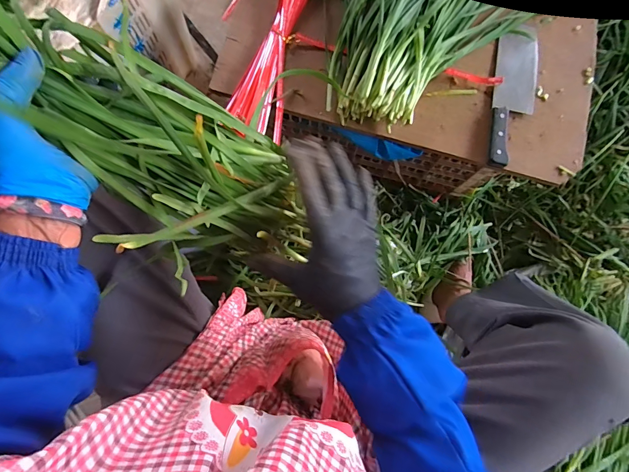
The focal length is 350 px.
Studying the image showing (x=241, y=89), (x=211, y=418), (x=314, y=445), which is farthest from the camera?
(x=241, y=89)

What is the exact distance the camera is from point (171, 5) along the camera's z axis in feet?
2.31

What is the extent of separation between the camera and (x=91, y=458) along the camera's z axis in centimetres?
21.0

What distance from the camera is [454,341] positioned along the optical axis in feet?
2.34

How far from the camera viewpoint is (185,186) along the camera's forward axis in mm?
322

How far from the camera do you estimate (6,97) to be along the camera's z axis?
264mm

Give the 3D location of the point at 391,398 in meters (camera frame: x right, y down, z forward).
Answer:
(0.061, 0.130, 0.284)

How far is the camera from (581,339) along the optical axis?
0.37 meters

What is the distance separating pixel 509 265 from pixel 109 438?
0.79 metres

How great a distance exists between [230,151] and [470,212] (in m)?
0.62

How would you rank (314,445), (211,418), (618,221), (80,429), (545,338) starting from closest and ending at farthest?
(80,429) → (314,445) → (211,418) → (545,338) → (618,221)

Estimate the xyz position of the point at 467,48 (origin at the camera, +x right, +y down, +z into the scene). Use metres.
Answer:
(0.248, -0.304, 0.577)

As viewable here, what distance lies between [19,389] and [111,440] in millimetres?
86

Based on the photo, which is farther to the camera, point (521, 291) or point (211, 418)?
point (521, 291)

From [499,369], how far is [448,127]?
1.194ft

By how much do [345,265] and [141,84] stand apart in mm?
230

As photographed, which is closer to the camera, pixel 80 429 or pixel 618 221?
pixel 80 429

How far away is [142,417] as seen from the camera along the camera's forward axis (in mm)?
262

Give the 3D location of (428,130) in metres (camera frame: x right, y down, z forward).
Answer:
(0.182, -0.168, 0.565)

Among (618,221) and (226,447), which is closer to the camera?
(226,447)

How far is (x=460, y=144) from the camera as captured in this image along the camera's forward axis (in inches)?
21.99

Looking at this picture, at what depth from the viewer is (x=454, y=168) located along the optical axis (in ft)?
2.20

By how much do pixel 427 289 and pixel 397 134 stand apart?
0.35 metres
